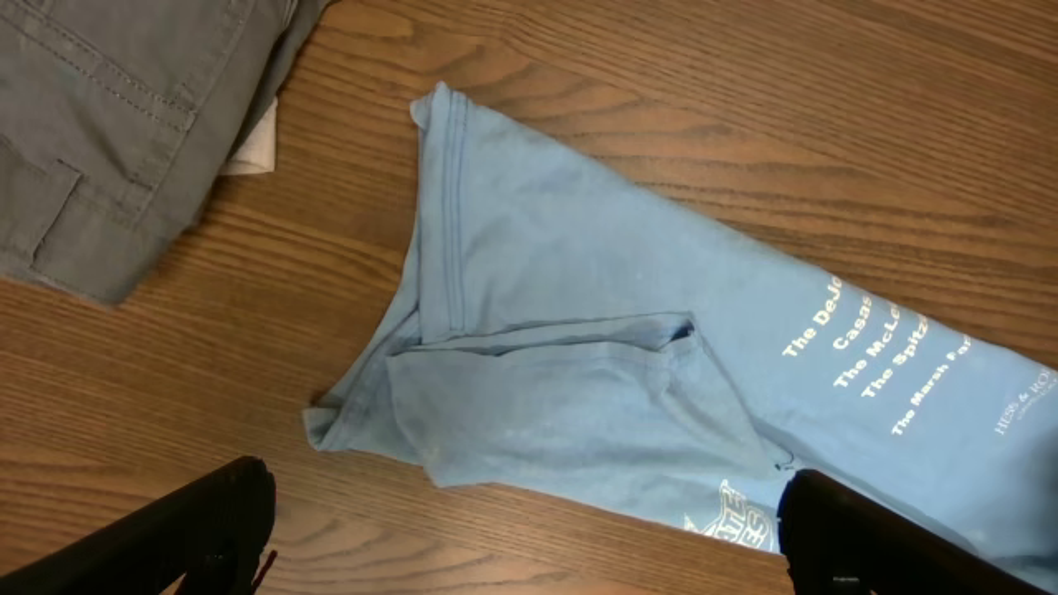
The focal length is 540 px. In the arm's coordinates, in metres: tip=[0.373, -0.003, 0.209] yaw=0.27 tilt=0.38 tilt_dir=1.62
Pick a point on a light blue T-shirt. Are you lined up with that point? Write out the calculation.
Light blue T-shirt: pixel (619, 362)
Where the gripper would land: (497, 327)
Error right in the image: about 0.069 m
Error up in the image: about -0.019 m
Image right, in the arm's axes = (cos(yaw), sin(yaw)) = (cos(0.27), sin(0.27)) = (0.964, 0.267)
Image up, in the arm's axes = (-sin(yaw), cos(yaw)) = (-0.267, 0.964)
Move = error right * image right + error up * image up = 0.069 * (0.964, 0.267) + (-0.019) * (-0.267, 0.964) = (0.072, 0.000) m
Target = tip + move = (0.373, -0.003) + (0.072, 0.000) = (0.445, -0.003) m
Length of the move = sqrt(0.072^2 + 0.000^2) = 0.072 m
Lined up (within 0.02 m)? 0.072 >= 0.02, so no
